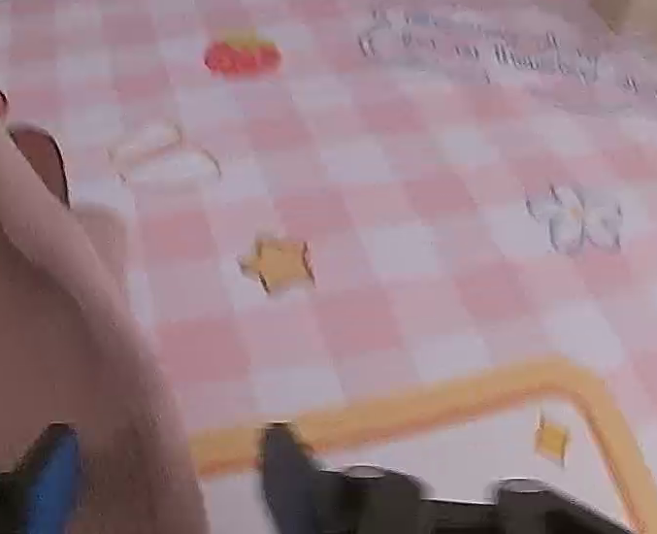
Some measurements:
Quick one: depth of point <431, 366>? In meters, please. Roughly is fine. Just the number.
0.23

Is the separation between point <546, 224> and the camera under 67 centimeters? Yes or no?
Yes

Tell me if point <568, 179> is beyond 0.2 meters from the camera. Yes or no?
Yes

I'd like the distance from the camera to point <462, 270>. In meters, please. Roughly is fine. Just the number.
0.26

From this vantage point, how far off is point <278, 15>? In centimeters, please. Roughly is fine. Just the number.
37

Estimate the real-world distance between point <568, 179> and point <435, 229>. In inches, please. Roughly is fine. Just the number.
3

